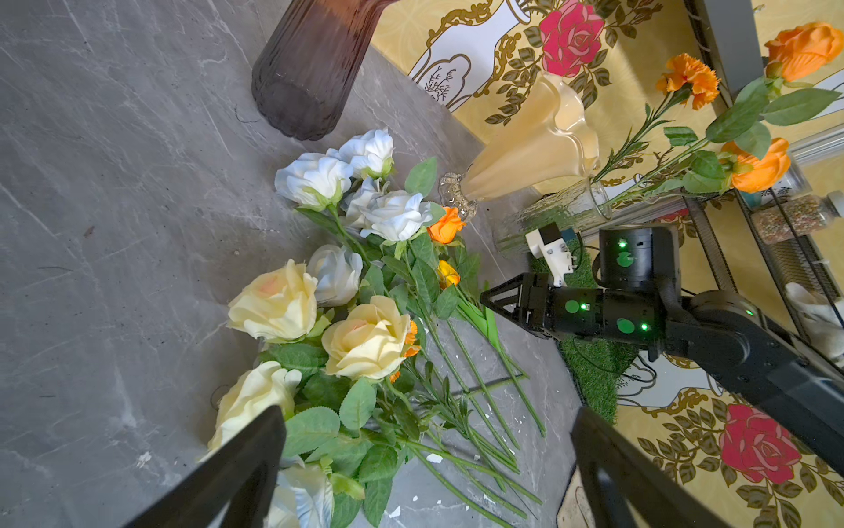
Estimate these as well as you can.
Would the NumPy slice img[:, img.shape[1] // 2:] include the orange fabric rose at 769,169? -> yes
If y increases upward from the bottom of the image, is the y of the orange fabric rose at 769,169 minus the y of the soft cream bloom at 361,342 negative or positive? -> positive
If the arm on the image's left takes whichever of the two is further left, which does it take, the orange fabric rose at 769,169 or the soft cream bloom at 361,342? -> the soft cream bloom
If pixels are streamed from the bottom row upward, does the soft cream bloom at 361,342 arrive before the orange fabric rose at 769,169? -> yes
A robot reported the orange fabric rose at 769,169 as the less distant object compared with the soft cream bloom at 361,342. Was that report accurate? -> no
